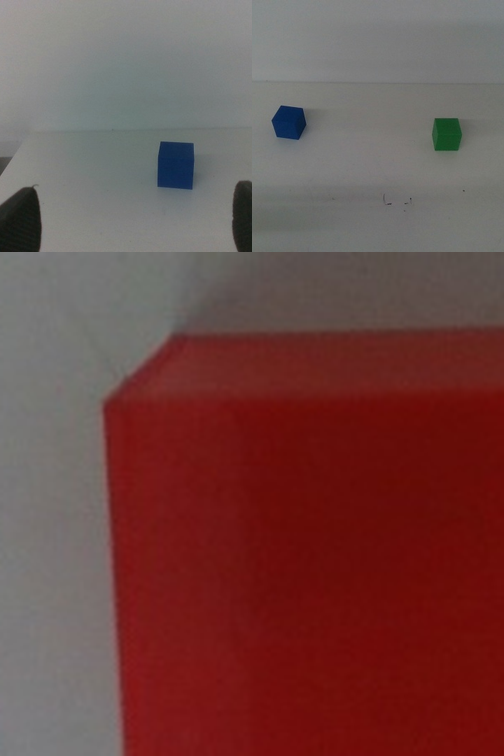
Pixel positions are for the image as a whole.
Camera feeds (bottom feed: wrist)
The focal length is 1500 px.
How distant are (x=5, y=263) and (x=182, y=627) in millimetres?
60

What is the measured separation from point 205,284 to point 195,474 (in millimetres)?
49

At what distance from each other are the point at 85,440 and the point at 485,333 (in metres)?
0.048

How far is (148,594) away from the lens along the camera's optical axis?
0.429 ft

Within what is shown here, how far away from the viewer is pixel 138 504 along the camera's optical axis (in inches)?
5.08

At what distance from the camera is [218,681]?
0.433ft

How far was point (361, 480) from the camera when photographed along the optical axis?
128 mm

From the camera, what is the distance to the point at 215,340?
17.2 cm

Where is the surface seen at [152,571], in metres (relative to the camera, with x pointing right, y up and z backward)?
(-0.009, -0.006, -0.130)

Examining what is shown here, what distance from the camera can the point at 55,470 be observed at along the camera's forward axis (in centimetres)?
17.7

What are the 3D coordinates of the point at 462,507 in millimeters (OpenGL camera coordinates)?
(18, 0, -128)

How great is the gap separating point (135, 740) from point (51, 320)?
5.9 cm

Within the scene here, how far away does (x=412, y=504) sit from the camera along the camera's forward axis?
128 millimetres

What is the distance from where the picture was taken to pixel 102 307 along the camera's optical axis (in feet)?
0.567
